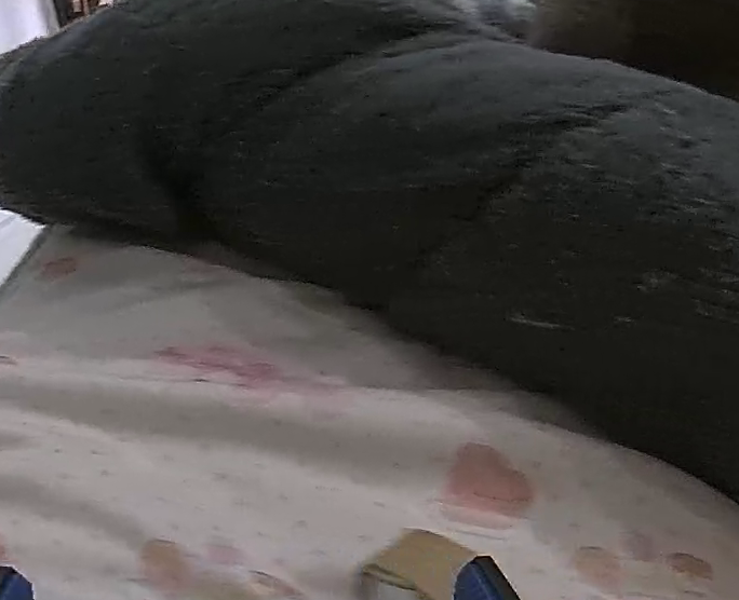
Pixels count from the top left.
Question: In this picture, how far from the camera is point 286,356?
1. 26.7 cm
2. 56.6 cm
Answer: 1

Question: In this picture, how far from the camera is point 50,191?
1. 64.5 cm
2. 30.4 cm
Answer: 2

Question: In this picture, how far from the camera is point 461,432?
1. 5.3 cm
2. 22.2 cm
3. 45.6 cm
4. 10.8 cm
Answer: 2

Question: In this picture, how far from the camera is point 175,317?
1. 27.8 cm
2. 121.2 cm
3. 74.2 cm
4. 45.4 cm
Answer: 1

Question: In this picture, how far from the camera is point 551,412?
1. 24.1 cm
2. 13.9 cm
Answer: 1

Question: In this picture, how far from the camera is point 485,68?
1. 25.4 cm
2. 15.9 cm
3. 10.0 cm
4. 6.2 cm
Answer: 1

